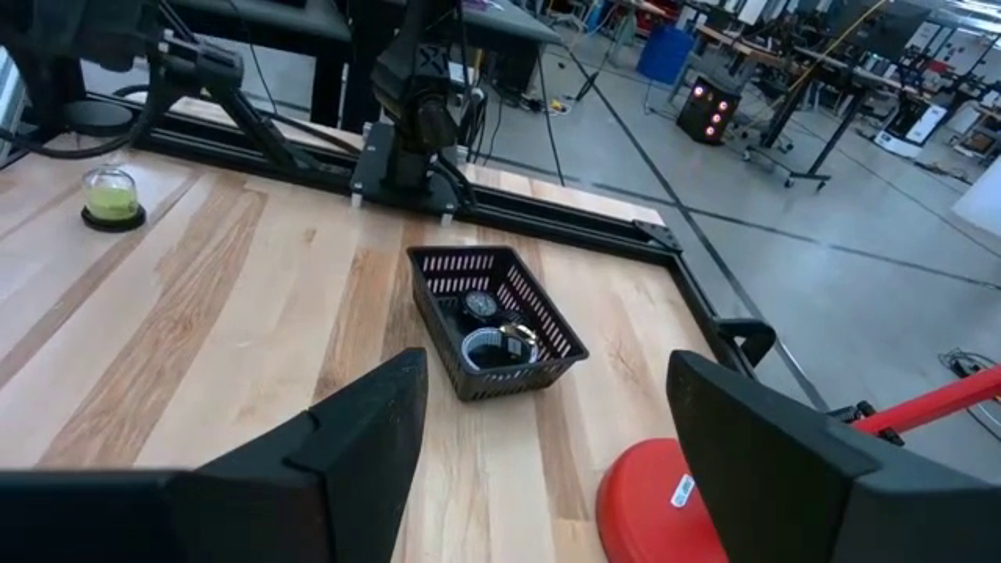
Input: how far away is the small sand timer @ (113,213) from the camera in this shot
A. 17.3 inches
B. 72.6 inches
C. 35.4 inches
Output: A. 17.3 inches
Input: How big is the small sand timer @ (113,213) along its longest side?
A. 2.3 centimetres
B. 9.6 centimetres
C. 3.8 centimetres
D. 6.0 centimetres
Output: D. 6.0 centimetres
